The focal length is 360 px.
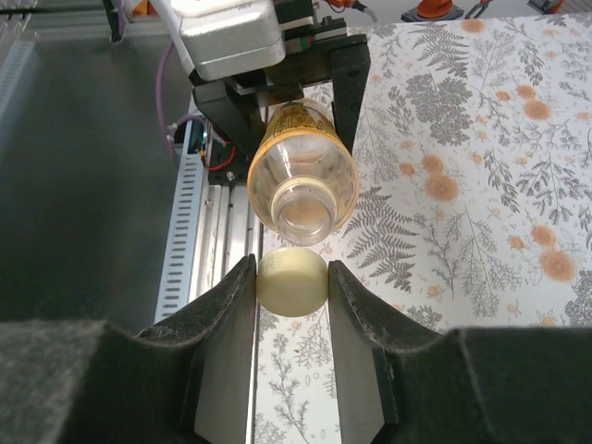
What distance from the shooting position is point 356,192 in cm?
19.9

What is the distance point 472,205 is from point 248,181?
410 millimetres

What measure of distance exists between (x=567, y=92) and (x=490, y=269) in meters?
0.352

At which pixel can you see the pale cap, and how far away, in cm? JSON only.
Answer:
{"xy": [292, 282], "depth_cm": 13.9}

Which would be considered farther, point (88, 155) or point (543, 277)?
point (88, 155)

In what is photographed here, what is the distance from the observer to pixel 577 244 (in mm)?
470

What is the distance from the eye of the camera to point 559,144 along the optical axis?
540mm

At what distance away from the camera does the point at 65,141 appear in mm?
602

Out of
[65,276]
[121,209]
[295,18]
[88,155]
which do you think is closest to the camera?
[295,18]

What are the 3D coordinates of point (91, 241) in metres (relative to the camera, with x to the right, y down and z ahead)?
(-0.295, 0.030, 0.515)

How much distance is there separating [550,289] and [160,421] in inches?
20.49

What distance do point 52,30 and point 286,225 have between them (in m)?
0.850

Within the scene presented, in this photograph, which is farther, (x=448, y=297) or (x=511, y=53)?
(x=511, y=53)

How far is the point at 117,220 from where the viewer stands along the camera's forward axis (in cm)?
52.7

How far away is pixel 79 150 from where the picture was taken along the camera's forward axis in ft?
1.943

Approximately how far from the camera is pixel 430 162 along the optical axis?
21.25 inches

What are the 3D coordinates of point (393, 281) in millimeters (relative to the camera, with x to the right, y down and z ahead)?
(122, 78, 463)

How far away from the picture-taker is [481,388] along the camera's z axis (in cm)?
3.2
